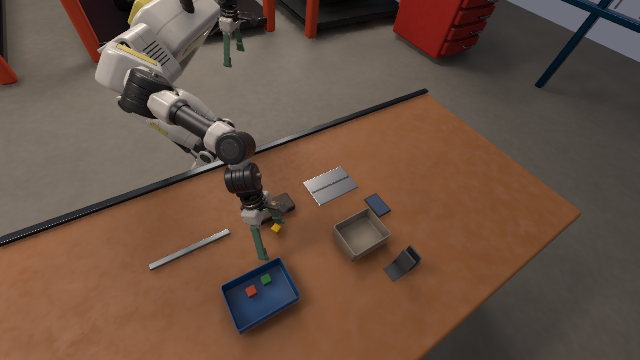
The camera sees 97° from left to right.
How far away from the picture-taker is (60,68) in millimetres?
2697

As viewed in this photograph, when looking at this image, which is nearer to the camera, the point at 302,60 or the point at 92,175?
the point at 92,175

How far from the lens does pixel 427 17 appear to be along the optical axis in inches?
131.34

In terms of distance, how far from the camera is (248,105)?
2.65 m

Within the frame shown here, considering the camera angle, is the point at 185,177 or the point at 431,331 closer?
the point at 431,331

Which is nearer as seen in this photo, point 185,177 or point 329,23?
point 185,177

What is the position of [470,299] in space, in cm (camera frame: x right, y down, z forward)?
(46.1, 36.6, 87.7)

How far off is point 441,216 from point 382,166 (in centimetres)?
29.7

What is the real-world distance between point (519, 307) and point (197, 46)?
91.38 inches

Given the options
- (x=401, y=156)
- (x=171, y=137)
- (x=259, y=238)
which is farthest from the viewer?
(x=171, y=137)

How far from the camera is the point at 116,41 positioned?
0.91 metres

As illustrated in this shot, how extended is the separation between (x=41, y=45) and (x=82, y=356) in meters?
3.61

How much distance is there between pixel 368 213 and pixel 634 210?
276.0cm

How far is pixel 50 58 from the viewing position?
9.107 feet

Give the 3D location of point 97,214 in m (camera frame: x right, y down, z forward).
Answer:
(-0.714, 0.111, 0.920)

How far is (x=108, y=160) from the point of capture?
6.888 ft

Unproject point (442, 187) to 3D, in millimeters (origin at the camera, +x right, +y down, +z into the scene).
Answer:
(490, 30, 1147)

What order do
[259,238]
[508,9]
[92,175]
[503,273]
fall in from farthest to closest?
[508,9], [92,175], [503,273], [259,238]

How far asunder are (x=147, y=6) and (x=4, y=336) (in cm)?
104.6

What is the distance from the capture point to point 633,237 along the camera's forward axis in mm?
2171

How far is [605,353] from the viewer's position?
1632mm

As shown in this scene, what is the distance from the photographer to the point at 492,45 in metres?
4.02

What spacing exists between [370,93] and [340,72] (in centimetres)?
45.6
